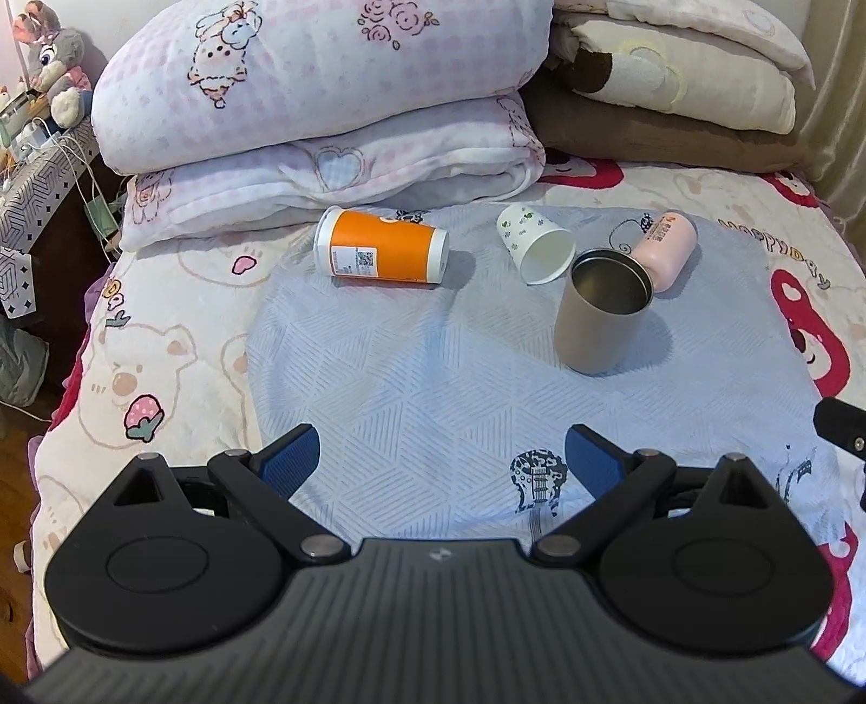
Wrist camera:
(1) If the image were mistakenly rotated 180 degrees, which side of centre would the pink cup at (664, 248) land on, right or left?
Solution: Left.
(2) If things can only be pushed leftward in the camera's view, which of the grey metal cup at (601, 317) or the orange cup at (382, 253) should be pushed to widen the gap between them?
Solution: The orange cup.
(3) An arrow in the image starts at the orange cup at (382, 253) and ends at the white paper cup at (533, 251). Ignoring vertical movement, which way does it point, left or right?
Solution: Right.
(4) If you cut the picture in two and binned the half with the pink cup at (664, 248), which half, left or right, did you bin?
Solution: Right.
